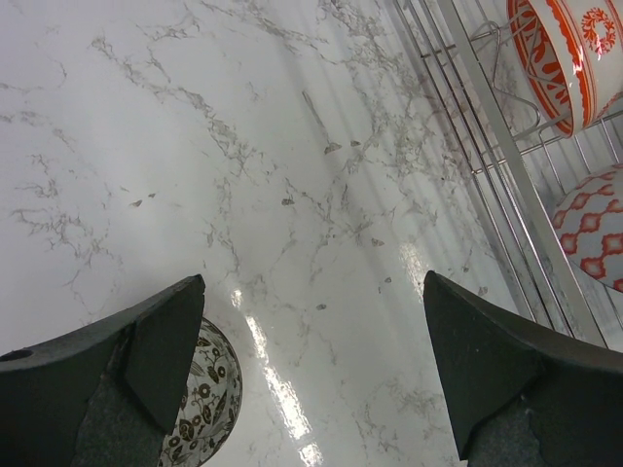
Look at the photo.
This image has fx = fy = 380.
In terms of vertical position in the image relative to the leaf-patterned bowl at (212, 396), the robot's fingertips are further up.
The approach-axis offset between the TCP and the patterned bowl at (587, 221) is 98 millimeters.
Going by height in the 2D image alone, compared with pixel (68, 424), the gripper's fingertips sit higher.
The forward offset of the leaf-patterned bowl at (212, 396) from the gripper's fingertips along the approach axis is 11 millimeters.
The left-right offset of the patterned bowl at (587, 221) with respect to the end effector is 194 millimeters to the right.
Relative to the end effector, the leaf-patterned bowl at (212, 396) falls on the left.
